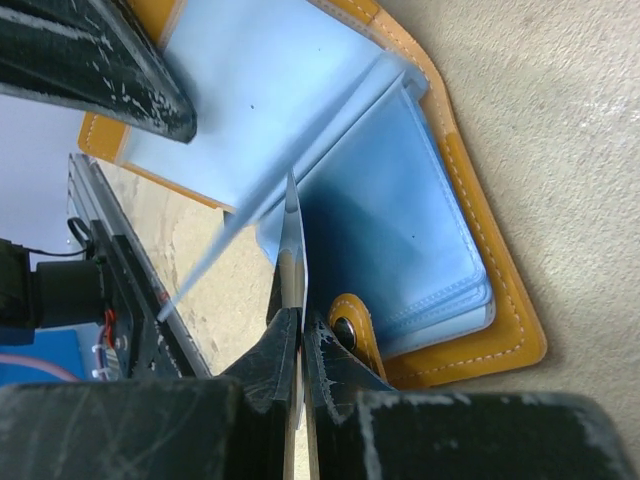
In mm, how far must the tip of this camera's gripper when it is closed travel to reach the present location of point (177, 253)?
173

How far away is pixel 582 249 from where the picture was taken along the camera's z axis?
9.3 cm

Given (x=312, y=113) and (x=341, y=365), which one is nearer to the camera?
(x=341, y=365)

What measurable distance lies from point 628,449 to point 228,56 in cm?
13.3

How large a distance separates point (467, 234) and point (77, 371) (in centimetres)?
61.3

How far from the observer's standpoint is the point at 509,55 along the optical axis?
0.342ft

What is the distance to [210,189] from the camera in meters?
0.164

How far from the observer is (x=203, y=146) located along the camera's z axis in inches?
5.82

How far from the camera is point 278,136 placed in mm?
139

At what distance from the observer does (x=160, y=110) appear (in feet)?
0.425

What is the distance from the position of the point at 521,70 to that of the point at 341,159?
5.3cm

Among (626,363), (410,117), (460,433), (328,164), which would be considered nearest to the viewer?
(460,433)

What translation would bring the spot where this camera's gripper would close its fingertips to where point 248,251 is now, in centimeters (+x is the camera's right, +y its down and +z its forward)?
(-2.9, -2.3, 6.5)

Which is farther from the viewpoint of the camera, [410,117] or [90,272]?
[90,272]

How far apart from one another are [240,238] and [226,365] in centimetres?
7.4

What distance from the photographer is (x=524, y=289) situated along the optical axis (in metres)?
0.101

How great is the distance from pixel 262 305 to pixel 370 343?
3.96 inches

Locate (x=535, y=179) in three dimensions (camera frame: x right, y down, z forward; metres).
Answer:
(0.049, -0.014, 0.100)

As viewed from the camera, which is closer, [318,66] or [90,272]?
[318,66]

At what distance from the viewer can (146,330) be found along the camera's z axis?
344 millimetres

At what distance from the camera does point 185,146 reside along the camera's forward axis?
0.149 m

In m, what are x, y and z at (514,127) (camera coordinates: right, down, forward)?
(0.046, -0.027, 0.104)

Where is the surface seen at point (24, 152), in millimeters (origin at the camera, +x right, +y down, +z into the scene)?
(-404, -120, 579)

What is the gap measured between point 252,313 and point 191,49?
0.125 meters

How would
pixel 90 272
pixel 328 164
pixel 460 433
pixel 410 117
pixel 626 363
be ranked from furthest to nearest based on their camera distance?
pixel 90 272, pixel 328 164, pixel 410 117, pixel 626 363, pixel 460 433

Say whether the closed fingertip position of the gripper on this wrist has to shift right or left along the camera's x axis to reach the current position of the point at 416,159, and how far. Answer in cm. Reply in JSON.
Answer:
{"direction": "right", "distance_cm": 3.1}

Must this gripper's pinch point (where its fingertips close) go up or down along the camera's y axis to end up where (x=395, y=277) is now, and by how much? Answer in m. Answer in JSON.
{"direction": "up", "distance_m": 0.018}
